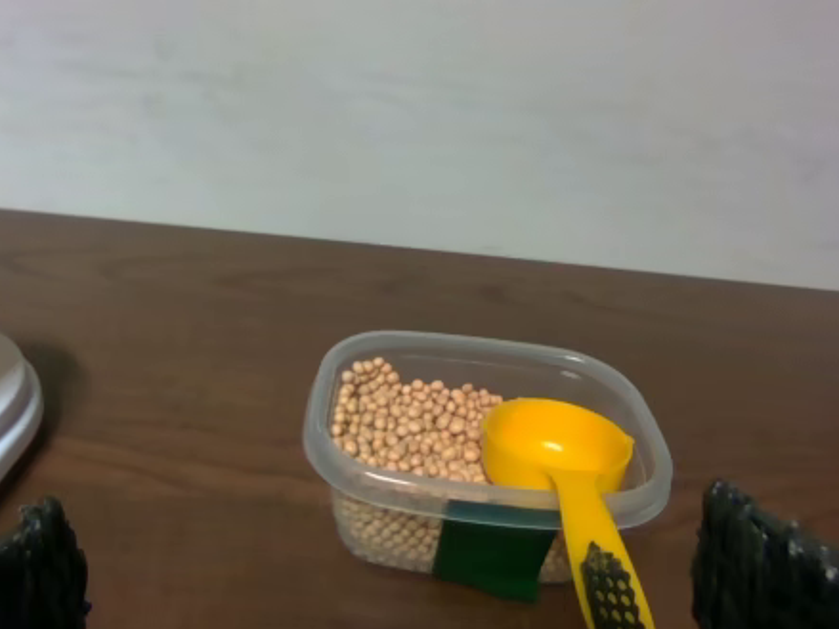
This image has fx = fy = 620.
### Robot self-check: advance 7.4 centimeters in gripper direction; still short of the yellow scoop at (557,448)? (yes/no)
Yes.

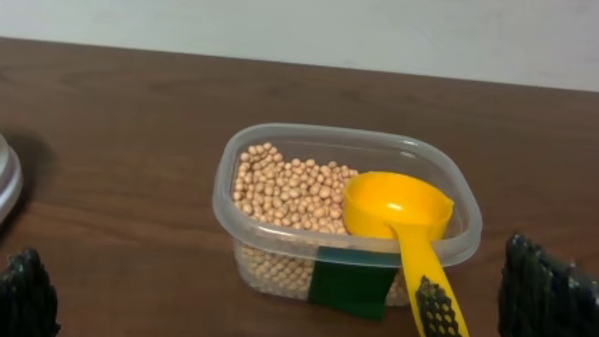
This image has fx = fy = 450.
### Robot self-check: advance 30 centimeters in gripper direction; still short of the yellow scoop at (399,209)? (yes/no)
No.

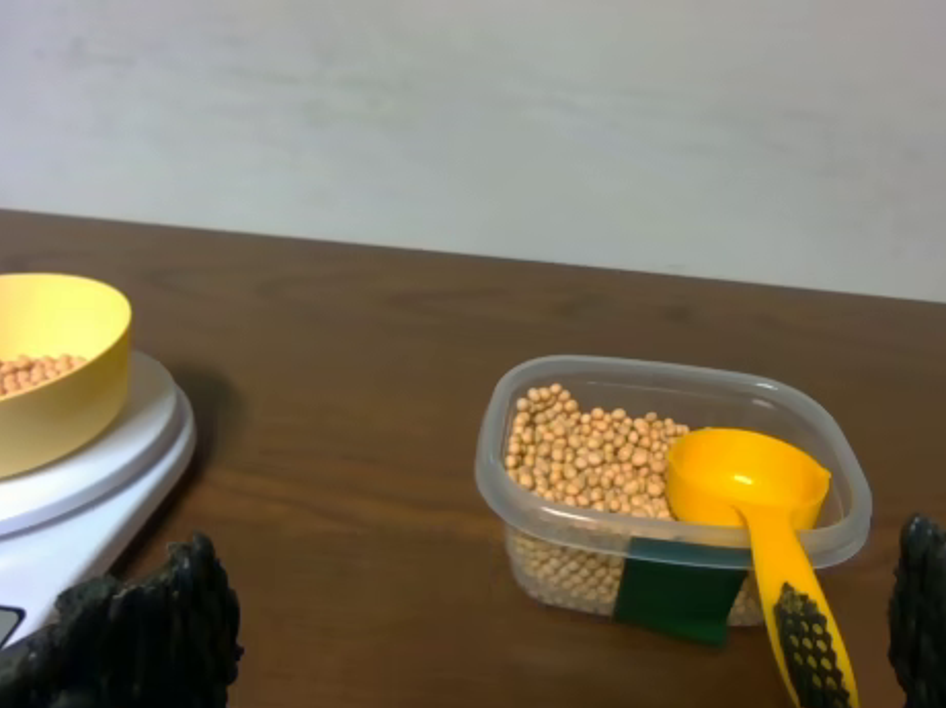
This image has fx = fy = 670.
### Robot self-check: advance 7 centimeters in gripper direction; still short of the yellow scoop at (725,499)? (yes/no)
Yes.

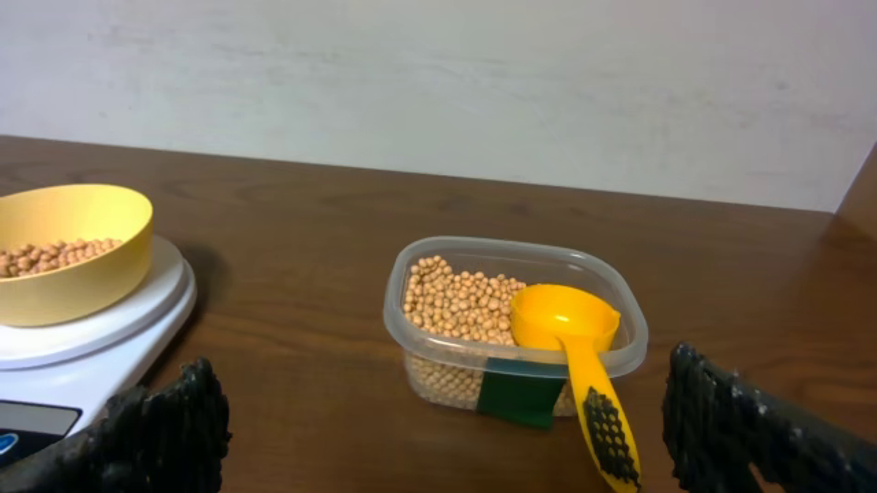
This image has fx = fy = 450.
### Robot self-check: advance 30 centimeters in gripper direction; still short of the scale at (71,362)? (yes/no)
No.

